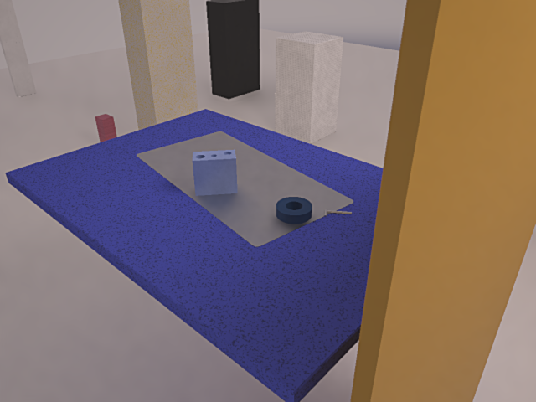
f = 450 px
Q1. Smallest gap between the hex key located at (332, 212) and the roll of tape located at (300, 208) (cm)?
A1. Roughly 2 cm

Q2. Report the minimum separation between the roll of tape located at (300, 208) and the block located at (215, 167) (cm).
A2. Roughly 10 cm

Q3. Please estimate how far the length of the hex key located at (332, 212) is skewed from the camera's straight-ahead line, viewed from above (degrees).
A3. Roughly 81 degrees

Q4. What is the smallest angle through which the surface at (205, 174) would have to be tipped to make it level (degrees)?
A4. Roughly 90 degrees

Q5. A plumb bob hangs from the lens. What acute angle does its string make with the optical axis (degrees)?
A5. Roughly 60 degrees

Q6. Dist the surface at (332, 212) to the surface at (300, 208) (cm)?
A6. Roughly 6 cm

